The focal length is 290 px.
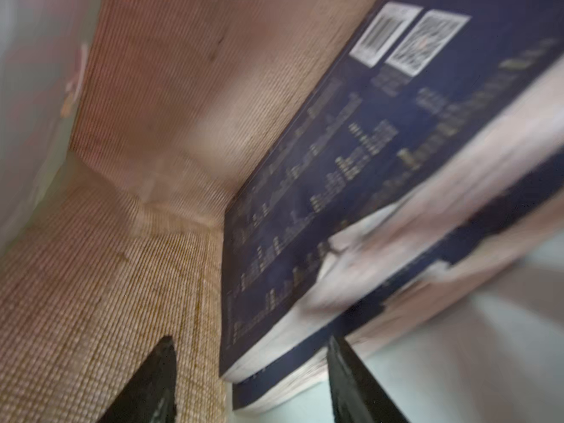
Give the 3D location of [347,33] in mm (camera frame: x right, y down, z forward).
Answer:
(43, -114, 196)

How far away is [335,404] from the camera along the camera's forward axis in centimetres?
9.4

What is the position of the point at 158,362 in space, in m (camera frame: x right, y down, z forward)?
(-0.035, 0.039, 0.080)

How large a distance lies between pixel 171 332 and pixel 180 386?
3.2cm

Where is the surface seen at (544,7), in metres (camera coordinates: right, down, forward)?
(0.071, -0.053, 0.085)

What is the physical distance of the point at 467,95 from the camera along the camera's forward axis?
0.314 ft

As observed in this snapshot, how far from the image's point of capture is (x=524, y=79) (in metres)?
0.081

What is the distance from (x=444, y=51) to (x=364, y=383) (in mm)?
109

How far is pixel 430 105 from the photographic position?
0.353ft

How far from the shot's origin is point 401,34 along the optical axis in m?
0.140

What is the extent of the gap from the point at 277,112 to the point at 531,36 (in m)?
0.165

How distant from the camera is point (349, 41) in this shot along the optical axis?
19.0cm

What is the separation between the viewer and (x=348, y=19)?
0.188 metres

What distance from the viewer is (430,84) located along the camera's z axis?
0.111 meters

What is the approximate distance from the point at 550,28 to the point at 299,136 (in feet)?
0.433

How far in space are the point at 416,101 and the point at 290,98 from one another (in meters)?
0.125

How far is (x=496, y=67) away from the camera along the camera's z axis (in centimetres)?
9.0
